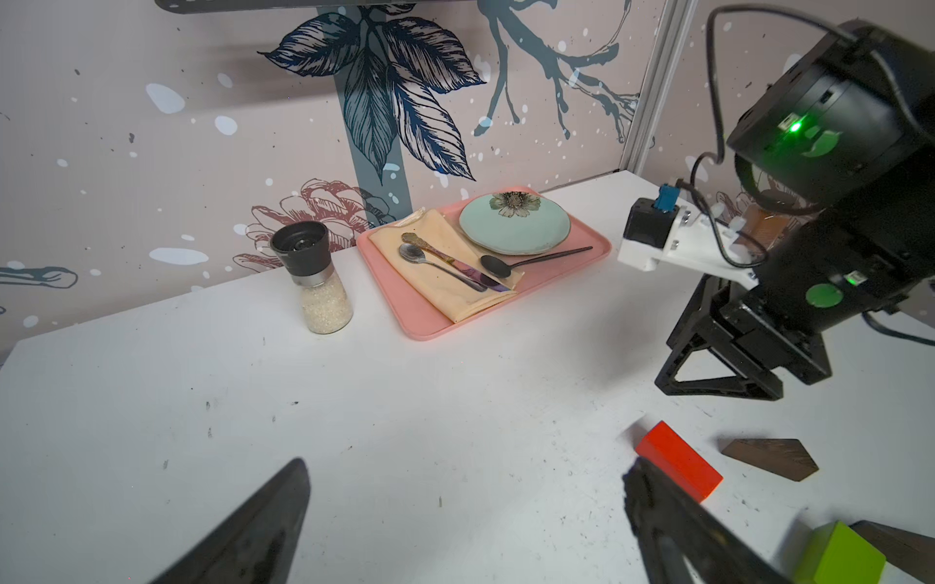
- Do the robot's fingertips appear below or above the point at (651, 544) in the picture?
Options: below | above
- above
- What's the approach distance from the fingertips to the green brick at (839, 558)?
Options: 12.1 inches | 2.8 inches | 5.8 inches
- 2.8 inches
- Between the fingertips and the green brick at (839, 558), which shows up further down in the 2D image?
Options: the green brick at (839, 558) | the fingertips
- the green brick at (839, 558)
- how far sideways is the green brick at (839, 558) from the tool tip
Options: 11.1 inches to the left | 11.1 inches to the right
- 11.1 inches to the right
